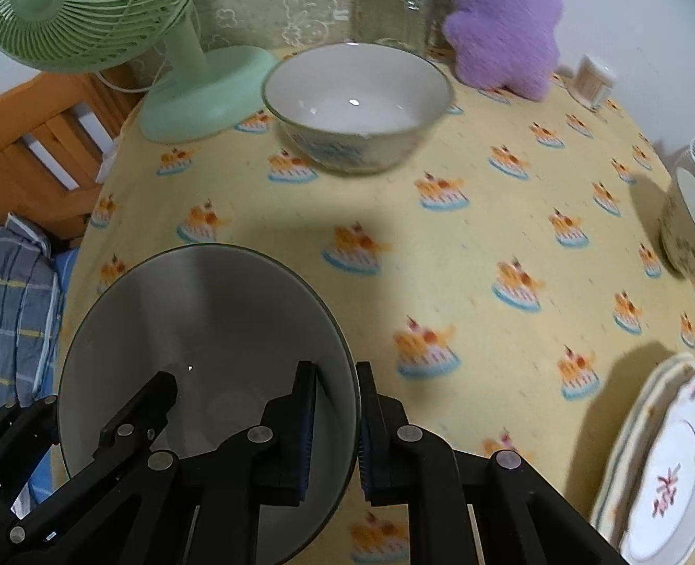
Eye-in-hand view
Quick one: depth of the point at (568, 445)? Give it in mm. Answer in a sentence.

The point at (568, 445) appears at a camera distance of 153 mm.

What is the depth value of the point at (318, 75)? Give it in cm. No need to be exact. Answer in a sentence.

The z-distance from the camera to the point at (318, 75) is 21 cm.

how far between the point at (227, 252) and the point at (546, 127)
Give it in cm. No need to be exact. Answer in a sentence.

The actual distance between the point at (227, 252) and the point at (546, 127) is close to 34 cm.

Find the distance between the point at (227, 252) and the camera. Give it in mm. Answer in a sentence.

In camera coordinates, the point at (227, 252) has a depth of 116 mm.

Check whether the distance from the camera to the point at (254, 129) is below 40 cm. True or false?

true

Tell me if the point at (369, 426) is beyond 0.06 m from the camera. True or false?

true

